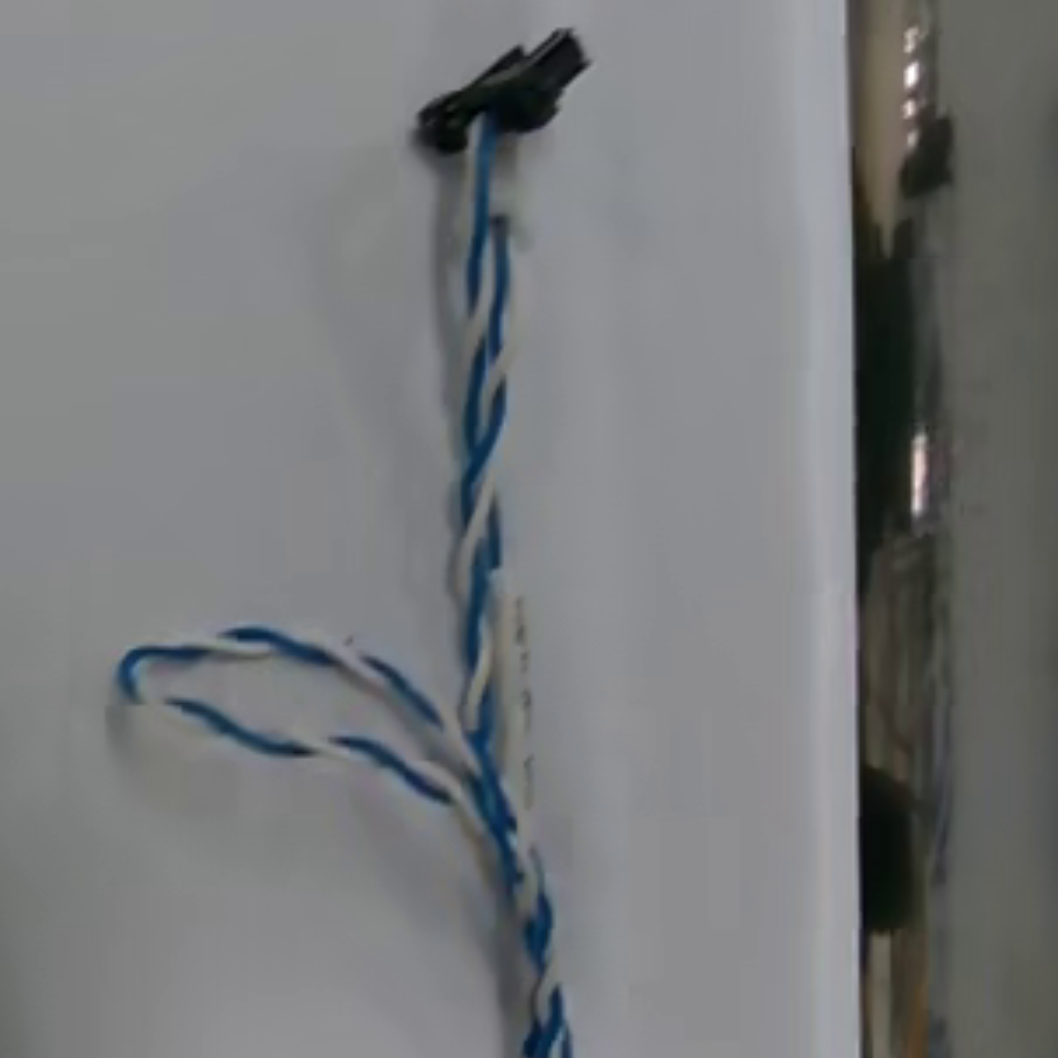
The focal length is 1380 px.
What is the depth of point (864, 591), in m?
0.129
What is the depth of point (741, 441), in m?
0.125
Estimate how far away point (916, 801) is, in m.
0.130
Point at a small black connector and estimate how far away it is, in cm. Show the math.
Position in the image: (522, 89)
Endpoints: (433, 149), (582, 52)
Apparent size = √((582 - 433)² + (149 - 52)²) = 178 px
Actual size ≈ 1.4 cm
Distance from the camera = focal length × actual size / apparent size = 1380 × 1.4 / 178 = 10.9 cm
